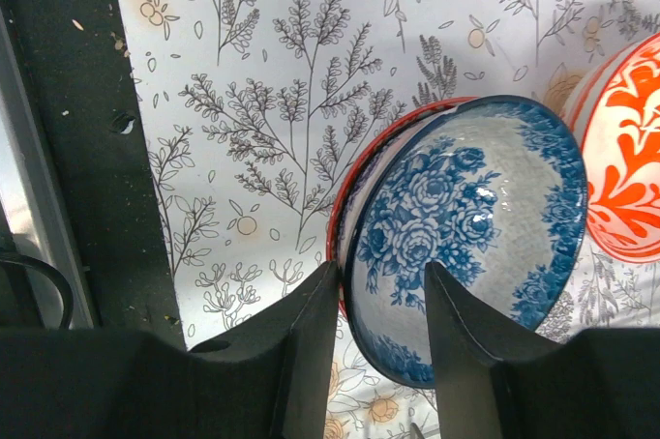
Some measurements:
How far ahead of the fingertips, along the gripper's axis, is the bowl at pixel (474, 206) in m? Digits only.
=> 0.051
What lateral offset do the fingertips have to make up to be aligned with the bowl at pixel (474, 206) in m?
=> right 0.043
